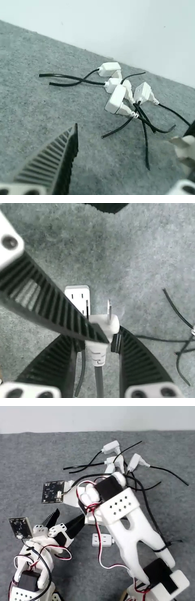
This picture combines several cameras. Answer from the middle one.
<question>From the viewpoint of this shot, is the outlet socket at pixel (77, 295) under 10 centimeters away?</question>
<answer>No</answer>
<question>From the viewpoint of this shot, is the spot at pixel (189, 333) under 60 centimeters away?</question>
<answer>Yes</answer>
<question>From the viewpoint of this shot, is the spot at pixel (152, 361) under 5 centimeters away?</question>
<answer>No</answer>
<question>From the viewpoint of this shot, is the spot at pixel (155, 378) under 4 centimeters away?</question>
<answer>No</answer>
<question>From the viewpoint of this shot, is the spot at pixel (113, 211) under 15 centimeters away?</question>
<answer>Yes</answer>
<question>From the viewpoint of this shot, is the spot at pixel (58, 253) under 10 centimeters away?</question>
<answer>No</answer>
